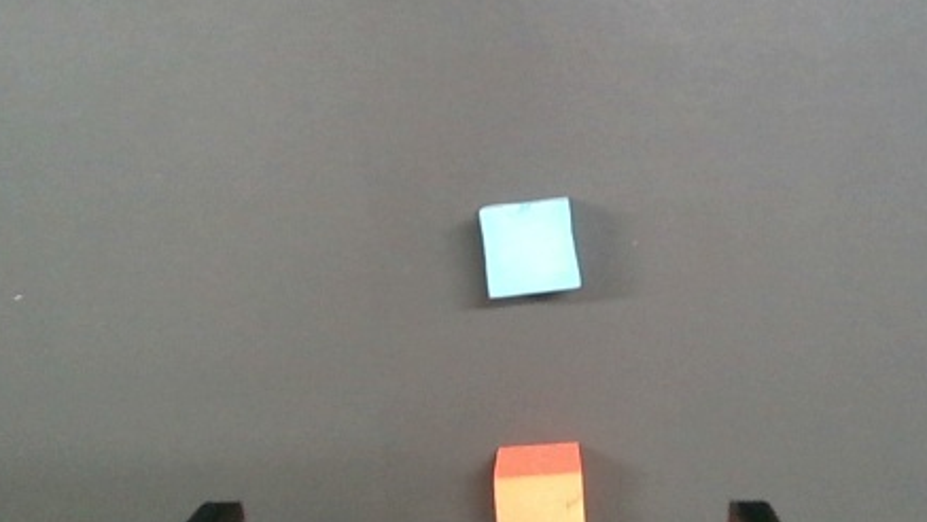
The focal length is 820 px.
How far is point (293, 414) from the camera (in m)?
0.624
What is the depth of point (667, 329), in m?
0.613
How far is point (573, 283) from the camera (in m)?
0.583
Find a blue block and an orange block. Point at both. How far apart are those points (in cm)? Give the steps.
Blue block: at (527, 236), depth ≈ 58.2 cm
Orange block: at (541, 491), depth ≈ 56.5 cm
Offset across the image ≈ 17.6 cm
Depth offset = 58.2 − 56.5 = 1.7 cm
Distance = √(offset across the image² + depth offset²) = √(17.6² + 1.7²) = 17.7 cm
